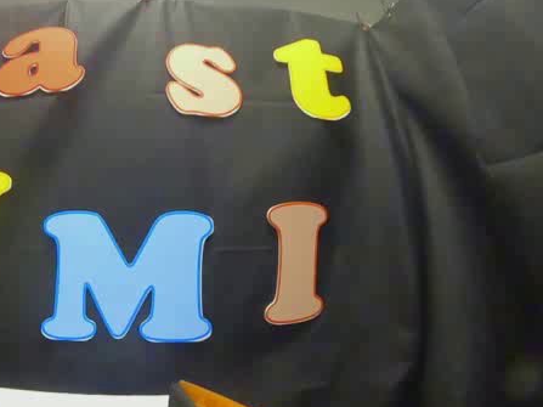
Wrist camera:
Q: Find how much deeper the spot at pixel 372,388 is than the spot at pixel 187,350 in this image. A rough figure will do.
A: ~143 mm.
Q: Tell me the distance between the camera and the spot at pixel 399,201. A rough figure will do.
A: ~1013 mm.
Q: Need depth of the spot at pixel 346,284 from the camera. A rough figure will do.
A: ~924 mm.
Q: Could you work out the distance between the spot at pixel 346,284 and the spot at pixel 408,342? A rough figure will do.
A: ~265 mm.
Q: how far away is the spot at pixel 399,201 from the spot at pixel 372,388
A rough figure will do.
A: ~523 mm.
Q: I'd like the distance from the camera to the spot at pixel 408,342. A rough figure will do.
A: ~942 mm.
